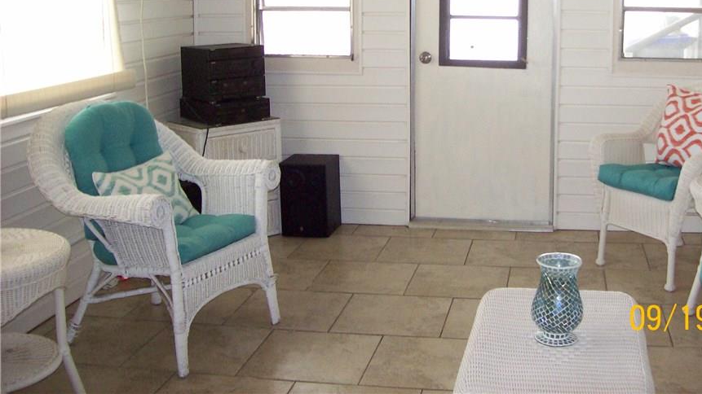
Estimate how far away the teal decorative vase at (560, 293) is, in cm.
223.7
